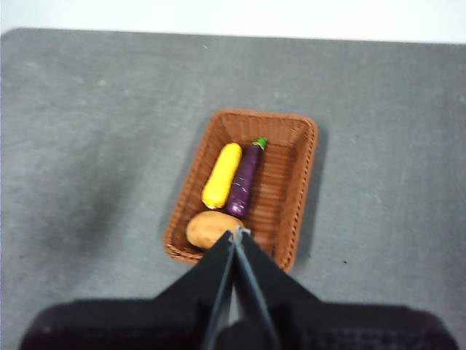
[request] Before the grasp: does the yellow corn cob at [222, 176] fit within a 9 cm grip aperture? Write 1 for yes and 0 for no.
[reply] 1
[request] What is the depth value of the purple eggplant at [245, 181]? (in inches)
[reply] The purple eggplant at [245, 181] sits about 20.8 in away.
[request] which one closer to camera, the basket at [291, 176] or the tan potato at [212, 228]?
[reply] Going with the tan potato.
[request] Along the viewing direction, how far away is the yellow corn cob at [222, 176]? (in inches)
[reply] About 21.1 in from the camera.
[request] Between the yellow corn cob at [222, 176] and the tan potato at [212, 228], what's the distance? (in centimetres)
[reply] About 9.6 cm.
